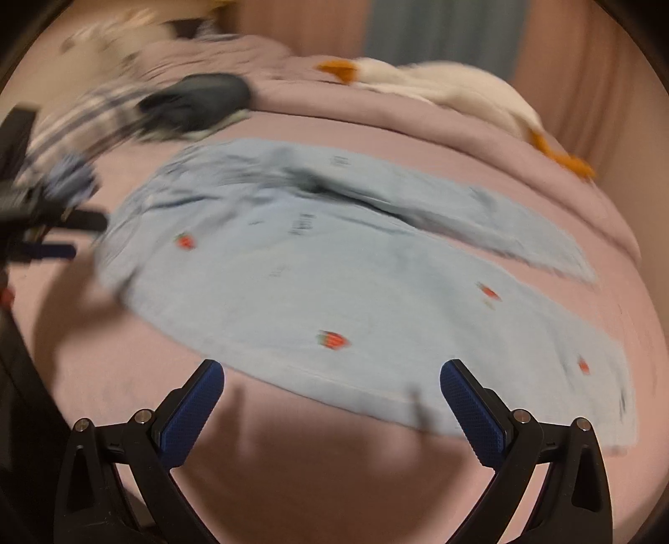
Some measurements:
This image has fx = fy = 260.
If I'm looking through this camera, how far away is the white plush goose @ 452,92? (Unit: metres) 0.400 m.
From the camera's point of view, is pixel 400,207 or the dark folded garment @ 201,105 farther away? The dark folded garment @ 201,105.
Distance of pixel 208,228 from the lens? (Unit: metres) 0.218 m.
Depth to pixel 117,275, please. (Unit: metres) 0.183 m.
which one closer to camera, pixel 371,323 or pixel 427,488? Pixel 427,488.
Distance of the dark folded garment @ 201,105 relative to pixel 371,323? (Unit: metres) 0.503 m.
